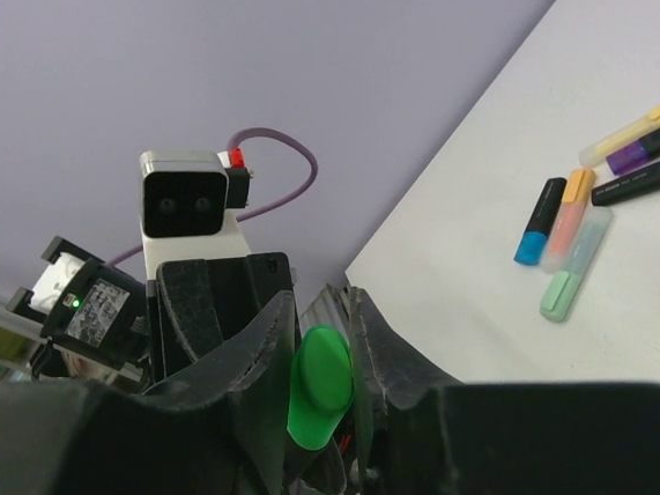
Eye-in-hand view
Which of the point at x=252, y=340 and the point at x=305, y=314 is the camera farther from?
The point at x=305, y=314.
Please report the distance between the lens and the point at x=586, y=155.
46.7 centimetres.
Work out how far the point at x=591, y=2 is from the camera's viewpoint.
61.2 centimetres.
What's the depth of the point at x=157, y=44 in this frame?
62.5 centimetres.
Of the point at x=62, y=96 and the point at x=298, y=367, which one is farther from the camera?
The point at x=62, y=96.
